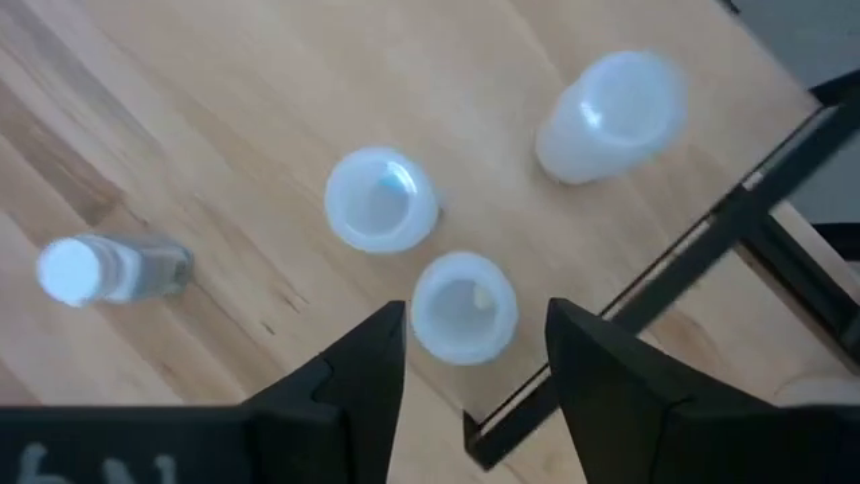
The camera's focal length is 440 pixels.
1. Which piece, right or left, would the others land in if the picture were sliced top to bottom at a point between the others and the small white-capped bottle at (100, 269)?
right
2. Of the two ends of the x-interval covering the others and the small white-capped bottle at (100, 269), which, left or right, is set by the small white-capped bottle at (100, 269)?
left
3. If the camera were focused on the small white-capped bottle at (100, 269), would switching to the others mean focusing nearer?
yes
4. With depth measured from the camera, does `depth(the others) > depth(the small white-capped bottle at (100, 269))` hold?
no
